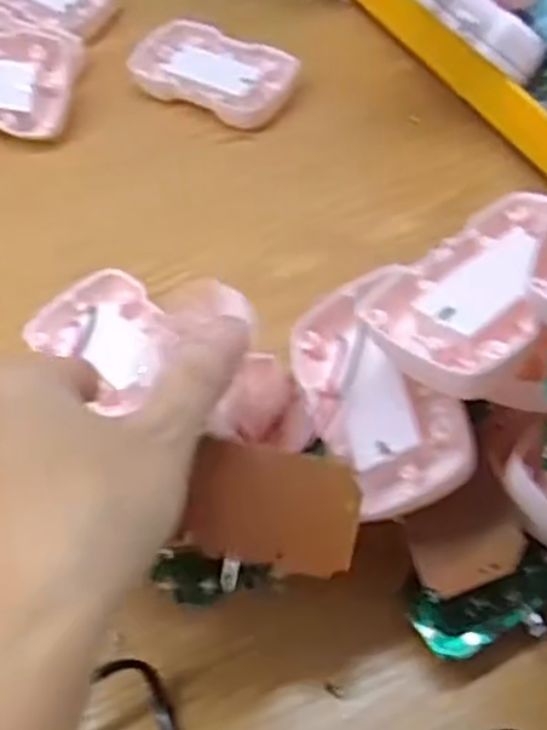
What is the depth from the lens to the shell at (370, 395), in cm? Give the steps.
Opposite edges: (334, 290), (430, 505)
Actual size across the line of sight ≈ 8.4 cm
Size in the image = √((430 − 334)² + (505 − 290)²) = 235 px
Focal length ≈ 860 px
Depth = focal length × actual size ÷ size in the image = 860 × 8.4 ÷ 235 = 30.7 cm
